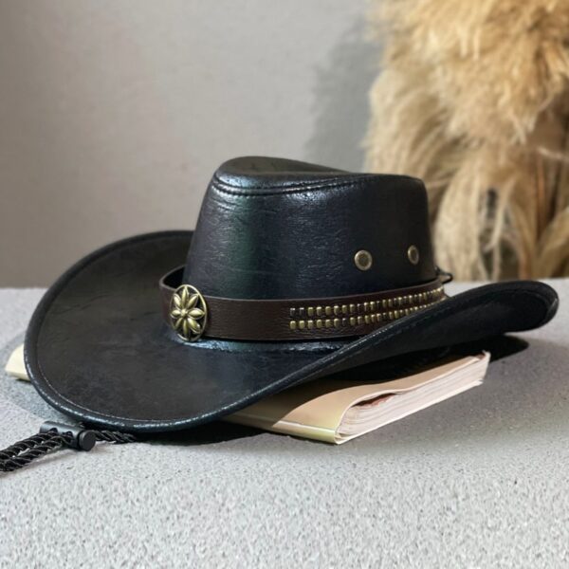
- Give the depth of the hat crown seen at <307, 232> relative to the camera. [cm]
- ~95.0 cm
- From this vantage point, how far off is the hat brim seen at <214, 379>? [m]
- ~0.932 m
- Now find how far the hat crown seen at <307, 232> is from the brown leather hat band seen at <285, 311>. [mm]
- ~54 mm
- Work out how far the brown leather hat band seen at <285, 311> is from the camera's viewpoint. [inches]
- ~37.4 in
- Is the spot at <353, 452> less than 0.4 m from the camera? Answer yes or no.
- no
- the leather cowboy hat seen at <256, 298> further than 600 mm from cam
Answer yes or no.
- yes
